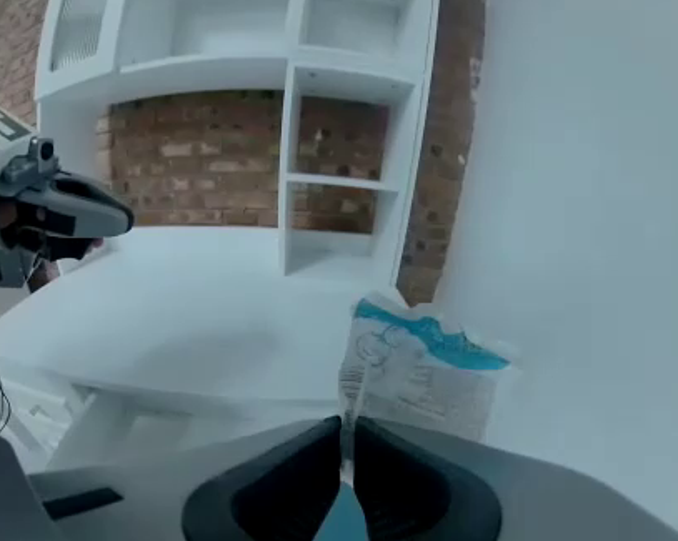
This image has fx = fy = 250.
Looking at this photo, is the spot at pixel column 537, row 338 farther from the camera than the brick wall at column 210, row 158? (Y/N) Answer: N.
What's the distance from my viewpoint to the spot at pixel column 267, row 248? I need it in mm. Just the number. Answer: 759
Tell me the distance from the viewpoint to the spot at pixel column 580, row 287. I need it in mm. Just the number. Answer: 374
